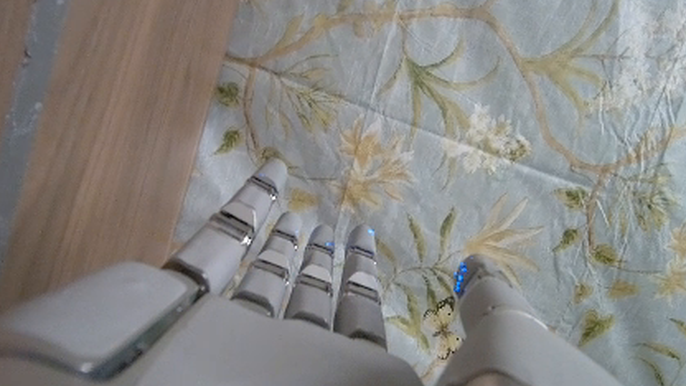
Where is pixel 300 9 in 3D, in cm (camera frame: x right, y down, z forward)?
(-4.8, -18.8, 43.3)

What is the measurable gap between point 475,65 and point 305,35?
0.197m

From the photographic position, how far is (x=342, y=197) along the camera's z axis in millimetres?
444

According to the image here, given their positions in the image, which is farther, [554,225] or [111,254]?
[554,225]

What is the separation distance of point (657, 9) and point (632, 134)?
0.126 m

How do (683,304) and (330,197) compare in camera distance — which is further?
(683,304)

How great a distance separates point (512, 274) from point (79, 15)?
0.481 m

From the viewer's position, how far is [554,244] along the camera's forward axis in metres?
0.467

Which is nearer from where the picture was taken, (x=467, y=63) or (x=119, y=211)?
(x=119, y=211)

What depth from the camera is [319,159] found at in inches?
17.28

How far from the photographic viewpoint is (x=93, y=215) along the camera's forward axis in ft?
0.786

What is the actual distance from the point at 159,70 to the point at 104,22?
0.250 ft

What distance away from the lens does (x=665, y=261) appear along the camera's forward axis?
1.570 feet

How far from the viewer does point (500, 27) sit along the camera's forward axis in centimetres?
43.8

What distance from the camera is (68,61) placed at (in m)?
0.188

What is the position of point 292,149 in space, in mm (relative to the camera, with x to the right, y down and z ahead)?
(-60, -46, 438)

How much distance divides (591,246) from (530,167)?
5.10 inches

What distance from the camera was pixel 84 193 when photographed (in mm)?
226

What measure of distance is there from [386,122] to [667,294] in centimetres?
43.1

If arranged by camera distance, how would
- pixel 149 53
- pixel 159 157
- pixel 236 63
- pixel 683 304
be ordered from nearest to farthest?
pixel 149 53, pixel 159 157, pixel 236 63, pixel 683 304

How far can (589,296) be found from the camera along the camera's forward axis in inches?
18.89

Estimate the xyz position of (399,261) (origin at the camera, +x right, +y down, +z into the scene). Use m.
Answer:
(0.071, 0.081, 0.456)

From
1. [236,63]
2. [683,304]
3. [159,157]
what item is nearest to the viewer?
[159,157]
